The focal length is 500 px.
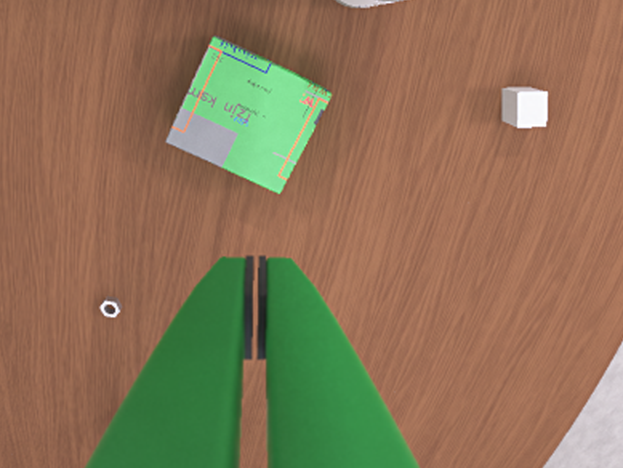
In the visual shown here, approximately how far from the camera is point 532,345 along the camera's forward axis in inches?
18.74

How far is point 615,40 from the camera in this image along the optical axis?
359 mm

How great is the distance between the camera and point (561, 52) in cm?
36.0

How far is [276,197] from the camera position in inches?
15.20

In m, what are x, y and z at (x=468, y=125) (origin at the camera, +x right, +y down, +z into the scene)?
(0.127, -0.086, 0.378)

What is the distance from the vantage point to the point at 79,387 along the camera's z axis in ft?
1.451

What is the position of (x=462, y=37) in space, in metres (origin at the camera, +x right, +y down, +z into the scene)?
(0.118, -0.149, 0.350)

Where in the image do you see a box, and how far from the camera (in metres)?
[247, 114], 0.322 metres

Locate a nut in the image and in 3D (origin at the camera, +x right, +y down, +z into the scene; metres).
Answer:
(108,310), at (-0.178, 0.067, 0.406)

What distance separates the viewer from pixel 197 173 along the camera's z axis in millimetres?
372

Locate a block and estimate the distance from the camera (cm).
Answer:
(524, 106), 34.8 cm

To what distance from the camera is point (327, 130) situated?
1.211 feet

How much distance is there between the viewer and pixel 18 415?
1.487 feet
